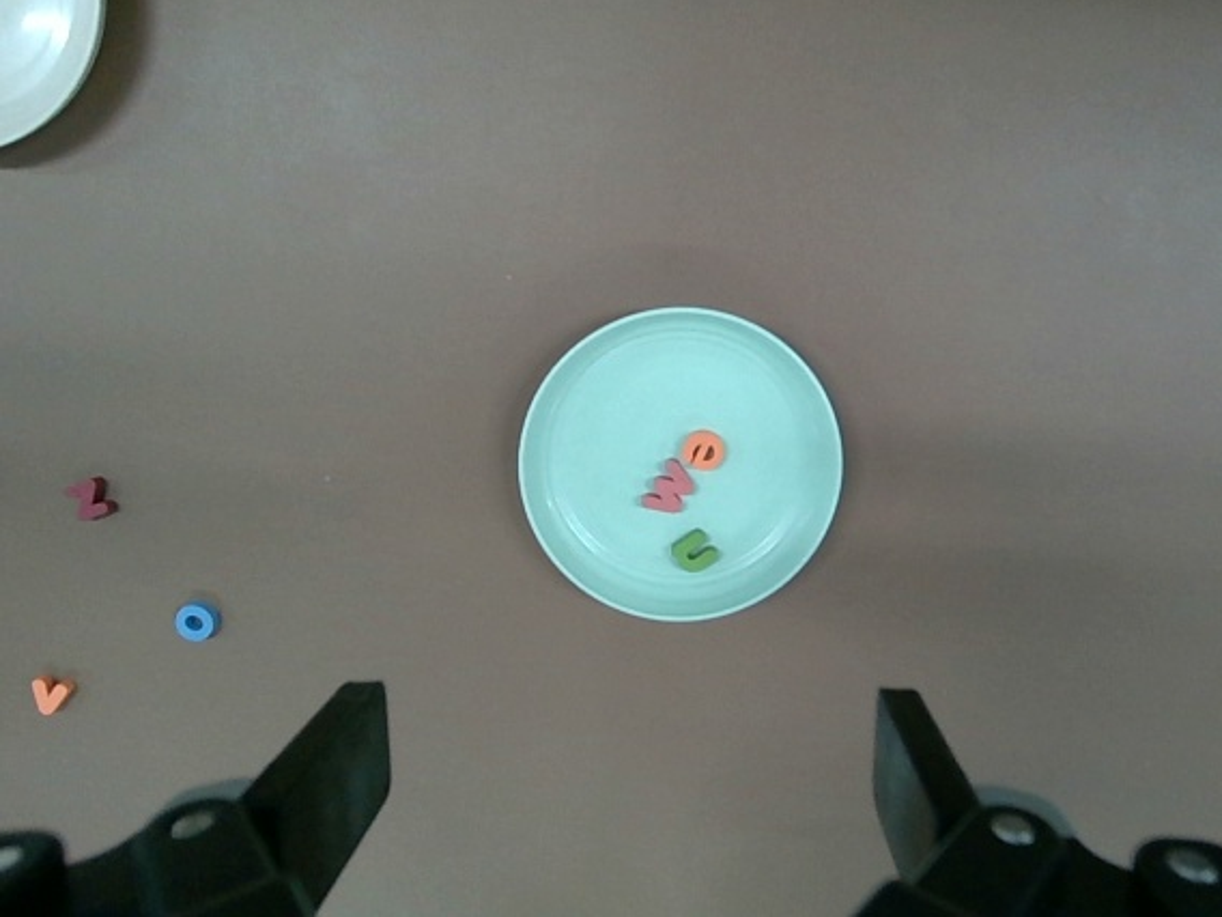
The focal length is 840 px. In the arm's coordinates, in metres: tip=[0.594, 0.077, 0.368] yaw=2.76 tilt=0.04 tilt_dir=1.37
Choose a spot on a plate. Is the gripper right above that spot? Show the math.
Plate: at (661, 377)
Spot straight below the gripper: (667, 411)
Offset right in the image ≈ -0.003 m
Offset up in the image ≈ 0.021 m
Image right, in the arm's axes = (cos(yaw), sin(yaw)) = (cos(2.76), sin(2.76)) = (-0.928, 0.372)
Image up, in the arm's axes = (-sin(yaw), cos(yaw)) = (-0.372, -0.928)
Move = offset right × image right + offset up × image up = -0.003 × (-0.928, 0.372) + 0.021 × (-0.372, -0.928) = (-0.005, -0.021) m
Goal = tip + move = (0.594, 0.077) + (-0.005, -0.021) = (0.589, 0.056) m
Distance to move = √((-0.005)² + (-0.021)²) = 0.022 m
Lined up (within 0.02 m)? 0.022 ≥ 0.02, so no
